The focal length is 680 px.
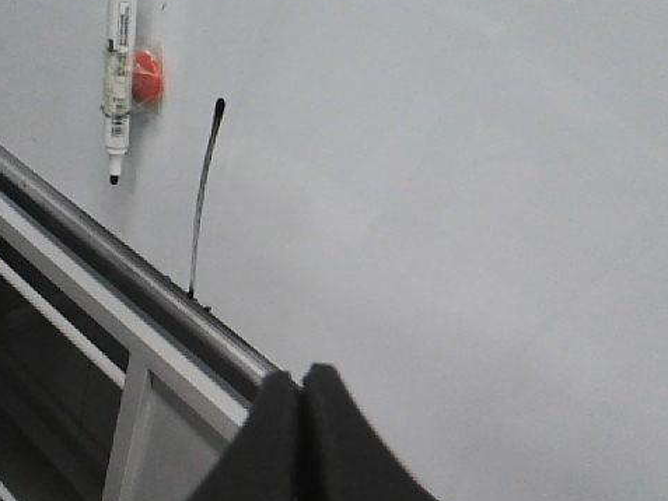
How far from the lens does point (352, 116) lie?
319 millimetres

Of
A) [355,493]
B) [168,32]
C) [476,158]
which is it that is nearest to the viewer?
[355,493]

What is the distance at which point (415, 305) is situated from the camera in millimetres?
327

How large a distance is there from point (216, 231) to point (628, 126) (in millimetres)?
228

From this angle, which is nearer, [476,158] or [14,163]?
[476,158]

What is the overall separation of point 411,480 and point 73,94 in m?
0.422

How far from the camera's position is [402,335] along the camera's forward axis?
0.336 metres

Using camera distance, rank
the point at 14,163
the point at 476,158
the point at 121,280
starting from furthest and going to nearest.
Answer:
the point at 14,163 → the point at 121,280 → the point at 476,158

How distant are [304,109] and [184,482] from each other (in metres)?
0.298

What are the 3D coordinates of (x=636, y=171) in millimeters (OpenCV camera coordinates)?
(109, -29, 254)

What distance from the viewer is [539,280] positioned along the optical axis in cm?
28.7

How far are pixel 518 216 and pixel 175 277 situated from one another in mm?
229

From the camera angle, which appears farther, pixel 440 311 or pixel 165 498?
pixel 165 498

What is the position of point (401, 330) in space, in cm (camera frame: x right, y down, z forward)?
(3.3, 3.9, 33.6)

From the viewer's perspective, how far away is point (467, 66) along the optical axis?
0.280 m

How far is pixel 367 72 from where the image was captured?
30.8 cm

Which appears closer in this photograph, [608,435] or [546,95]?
[546,95]

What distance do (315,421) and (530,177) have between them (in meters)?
0.209

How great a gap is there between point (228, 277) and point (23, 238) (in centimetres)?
21.5

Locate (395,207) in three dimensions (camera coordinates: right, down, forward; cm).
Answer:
(2.9, -2.0, 31.8)

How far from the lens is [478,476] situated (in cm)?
33.3

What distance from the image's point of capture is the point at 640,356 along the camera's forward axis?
272mm

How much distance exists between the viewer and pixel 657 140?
0.811 feet
